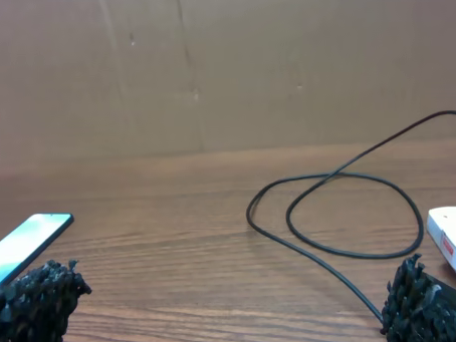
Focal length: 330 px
Laterally, the phone located at (9, 257) lies away from the gripper tips by 28.8 centimeters to the left.
Looking down the gripper's axis, the fingertips are behind the phone located at (9, 257) by 24.8 centimeters.
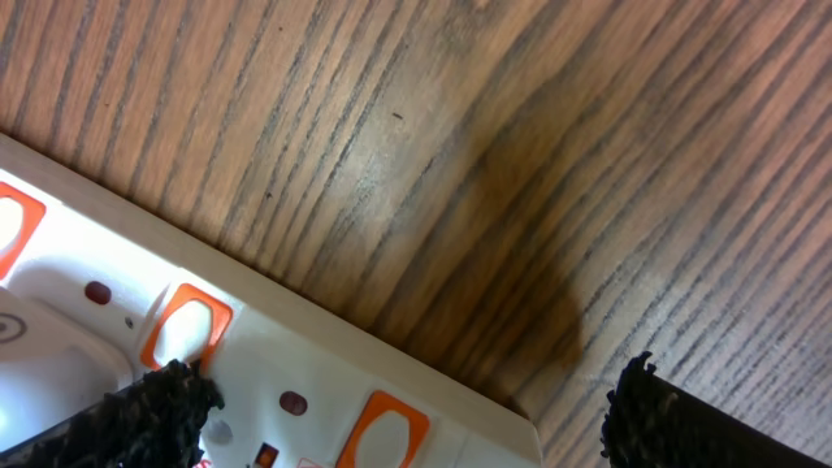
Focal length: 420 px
Laterally, the orange-framed switch located at (27, 208) lies away from the gripper tips by 9.8 centimeters to the left.
Looking down the gripper's axis, the fingertips are behind the orange-framed switch located at (27, 208) by 2.7 centimeters.
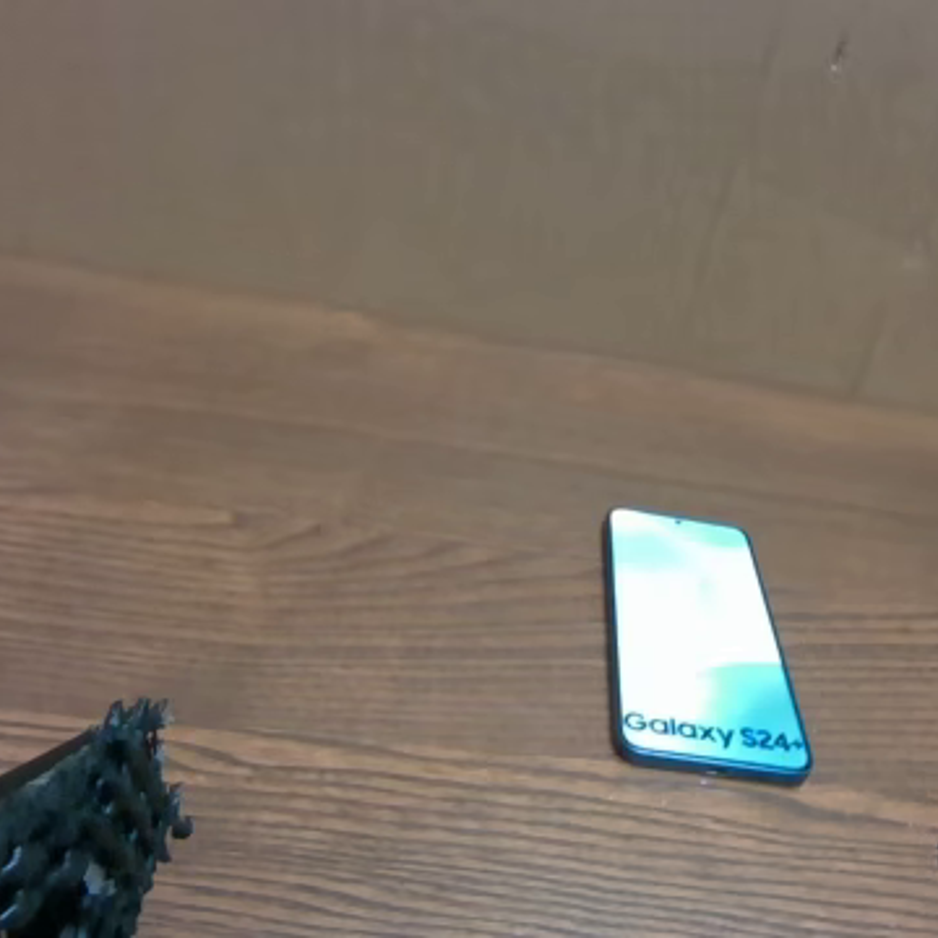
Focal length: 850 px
Laterally, the phone located at (707, 715) lies away from the gripper tips by 5.2 centimeters to the right.
Looking down the gripper's axis, the fingertips are behind the phone located at (707, 715) by 17.8 centimeters.
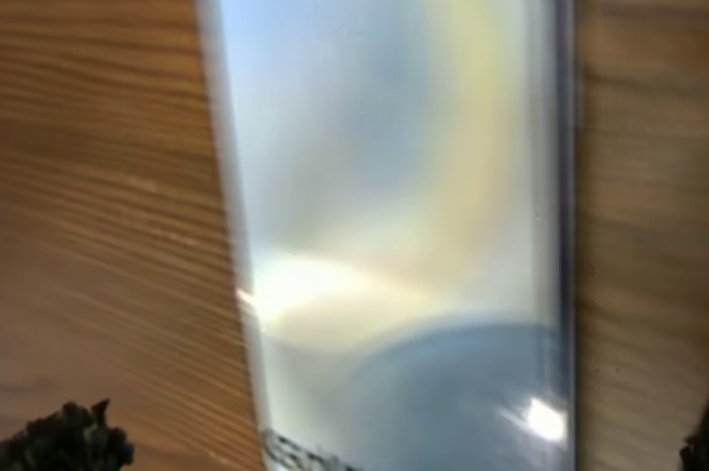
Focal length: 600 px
Laterally, the phone located at (386, 0) lies away from the gripper tips by 0.4 centimeters to the left.
Looking down the gripper's axis, the fingertips are behind the phone located at (386, 0) by 4.2 centimeters.
